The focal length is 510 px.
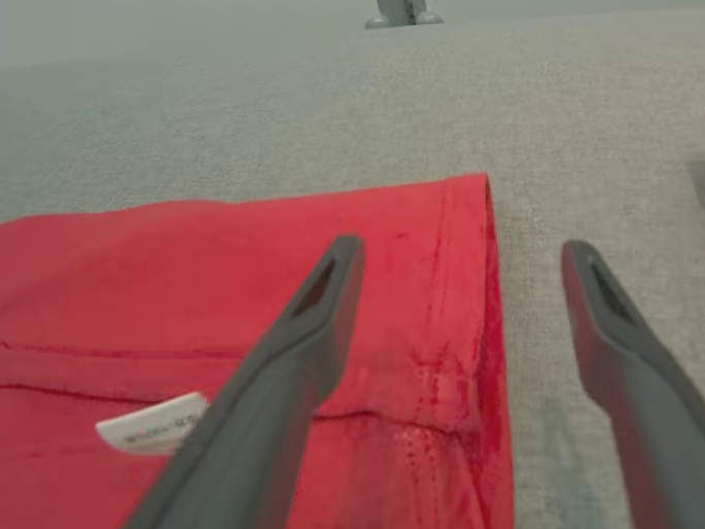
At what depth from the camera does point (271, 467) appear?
0.231 feet

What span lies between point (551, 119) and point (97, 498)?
0.224 meters

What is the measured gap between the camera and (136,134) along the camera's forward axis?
1.052 feet

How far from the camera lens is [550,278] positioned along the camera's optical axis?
17.0 cm

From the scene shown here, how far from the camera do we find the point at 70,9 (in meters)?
0.805

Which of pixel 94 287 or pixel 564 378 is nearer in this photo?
pixel 564 378

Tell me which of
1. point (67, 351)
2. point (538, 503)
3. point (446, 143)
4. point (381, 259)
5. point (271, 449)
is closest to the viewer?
point (271, 449)

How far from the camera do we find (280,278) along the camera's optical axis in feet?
0.623

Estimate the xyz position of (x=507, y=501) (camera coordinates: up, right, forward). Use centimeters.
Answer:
(-6.2, 4.0, 13.0)

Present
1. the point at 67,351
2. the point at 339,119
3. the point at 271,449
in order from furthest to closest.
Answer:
the point at 339,119
the point at 67,351
the point at 271,449

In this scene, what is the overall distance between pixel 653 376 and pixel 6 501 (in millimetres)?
193

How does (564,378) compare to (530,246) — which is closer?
(564,378)

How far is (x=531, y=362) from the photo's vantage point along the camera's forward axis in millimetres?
155

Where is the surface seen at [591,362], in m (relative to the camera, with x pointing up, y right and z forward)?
(-0.017, 0.039, 0.079)

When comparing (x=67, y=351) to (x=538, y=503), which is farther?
(x=67, y=351)

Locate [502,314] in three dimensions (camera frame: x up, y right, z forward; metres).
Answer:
(-0.017, 0.049, 0.163)

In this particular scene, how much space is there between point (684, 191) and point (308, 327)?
0.167 m

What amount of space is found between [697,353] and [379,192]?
0.418ft

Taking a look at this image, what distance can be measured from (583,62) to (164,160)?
0.236 m

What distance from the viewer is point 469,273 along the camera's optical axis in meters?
0.161

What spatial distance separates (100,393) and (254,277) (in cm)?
6.1

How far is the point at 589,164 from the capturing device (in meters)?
0.199

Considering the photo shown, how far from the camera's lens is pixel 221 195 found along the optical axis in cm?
25.3
